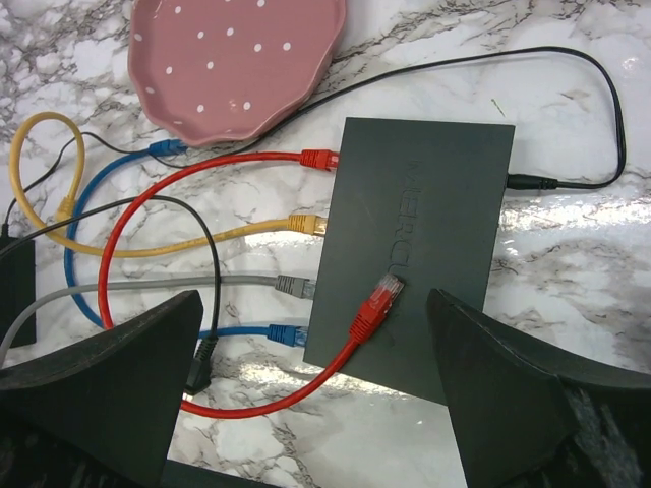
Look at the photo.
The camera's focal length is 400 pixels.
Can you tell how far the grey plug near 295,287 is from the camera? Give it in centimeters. approx. 26.7 centimeters
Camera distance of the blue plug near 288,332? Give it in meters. approx. 0.267 meters
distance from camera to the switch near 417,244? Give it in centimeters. approx. 22.9 centimeters
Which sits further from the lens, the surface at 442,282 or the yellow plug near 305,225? the yellow plug near 305,225
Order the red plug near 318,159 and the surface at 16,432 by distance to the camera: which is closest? the surface at 16,432
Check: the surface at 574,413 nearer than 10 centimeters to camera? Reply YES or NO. YES
